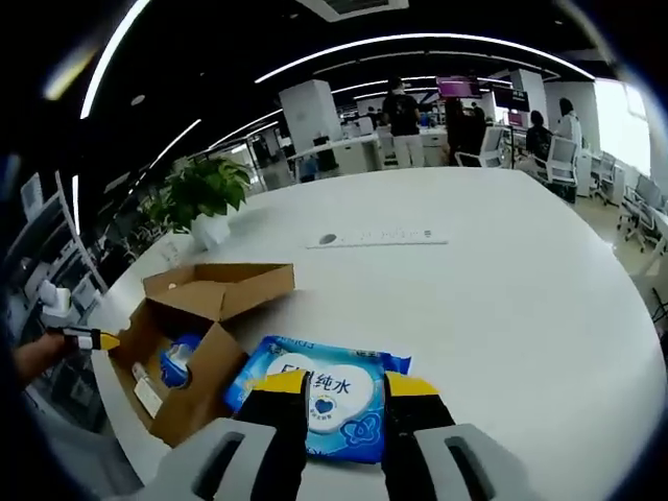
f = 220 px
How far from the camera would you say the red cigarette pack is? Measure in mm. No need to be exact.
Not in the image.
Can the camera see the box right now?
Yep.
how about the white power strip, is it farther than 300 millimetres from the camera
Yep.
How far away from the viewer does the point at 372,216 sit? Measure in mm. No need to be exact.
532
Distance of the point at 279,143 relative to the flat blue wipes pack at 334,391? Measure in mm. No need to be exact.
6389
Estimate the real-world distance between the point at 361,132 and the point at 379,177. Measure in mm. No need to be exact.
4831
